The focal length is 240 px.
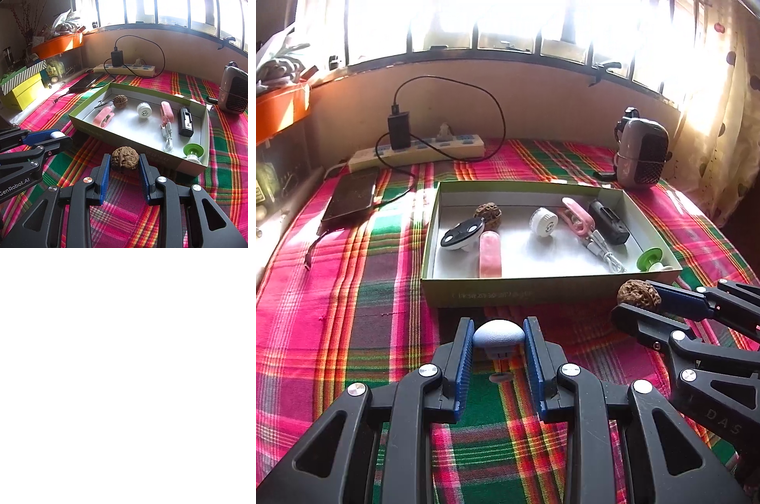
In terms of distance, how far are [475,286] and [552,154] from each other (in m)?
0.403

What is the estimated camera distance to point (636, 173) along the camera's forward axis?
1.168ft

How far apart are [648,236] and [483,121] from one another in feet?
1.382

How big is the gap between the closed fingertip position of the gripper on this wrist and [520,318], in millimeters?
58

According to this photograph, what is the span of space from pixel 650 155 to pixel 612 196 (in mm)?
147

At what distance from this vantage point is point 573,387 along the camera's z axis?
69 mm

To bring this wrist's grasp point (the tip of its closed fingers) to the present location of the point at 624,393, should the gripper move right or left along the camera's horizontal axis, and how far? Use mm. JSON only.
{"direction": "right", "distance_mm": 47}

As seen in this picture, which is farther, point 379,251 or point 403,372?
point 379,251

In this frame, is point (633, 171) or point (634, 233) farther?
point (633, 171)

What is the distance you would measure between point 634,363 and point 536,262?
129mm

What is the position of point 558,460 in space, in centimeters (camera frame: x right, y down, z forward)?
(3.4, 12.9, 10.5)

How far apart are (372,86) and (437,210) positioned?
384 millimetres

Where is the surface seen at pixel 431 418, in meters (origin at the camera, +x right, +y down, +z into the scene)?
(-0.025, 0.055, 0.062)

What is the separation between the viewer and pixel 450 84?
15.93 inches

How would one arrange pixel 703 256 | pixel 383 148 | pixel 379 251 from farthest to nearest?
1. pixel 383 148
2. pixel 703 256
3. pixel 379 251

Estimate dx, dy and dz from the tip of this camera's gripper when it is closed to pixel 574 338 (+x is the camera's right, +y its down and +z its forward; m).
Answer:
(0.058, 0.026, 0.044)

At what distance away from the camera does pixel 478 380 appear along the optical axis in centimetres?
14.4

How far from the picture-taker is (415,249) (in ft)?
0.746

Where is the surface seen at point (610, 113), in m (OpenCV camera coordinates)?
(0.278, -0.373, 0.522)

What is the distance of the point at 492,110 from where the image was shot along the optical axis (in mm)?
468

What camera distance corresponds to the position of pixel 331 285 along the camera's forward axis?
0.182 metres

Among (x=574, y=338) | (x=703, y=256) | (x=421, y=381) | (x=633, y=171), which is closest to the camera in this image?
(x=421, y=381)

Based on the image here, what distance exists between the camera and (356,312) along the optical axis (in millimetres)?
168

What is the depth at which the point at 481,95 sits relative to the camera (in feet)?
1.438

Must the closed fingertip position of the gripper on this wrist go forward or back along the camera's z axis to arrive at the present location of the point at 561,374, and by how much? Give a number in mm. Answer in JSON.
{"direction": "back", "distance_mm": 54}

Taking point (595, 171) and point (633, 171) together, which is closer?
point (633, 171)

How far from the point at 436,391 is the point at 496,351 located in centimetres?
4.1
